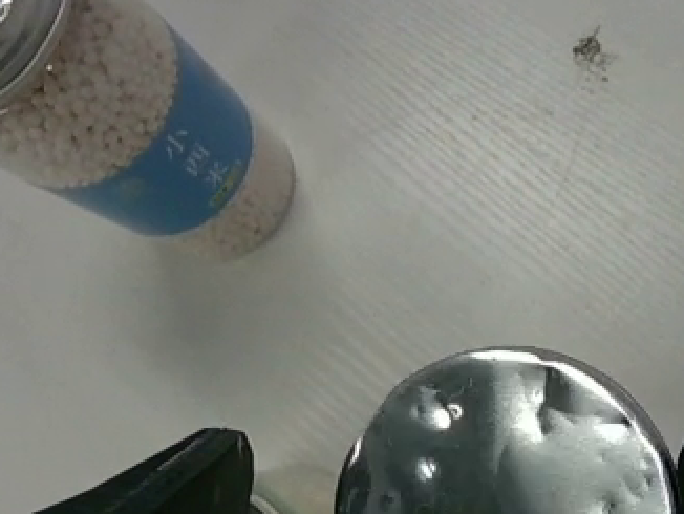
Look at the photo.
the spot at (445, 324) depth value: 28.7 cm
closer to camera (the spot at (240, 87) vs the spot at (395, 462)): the spot at (395, 462)
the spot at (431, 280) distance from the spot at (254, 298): 6.6 cm
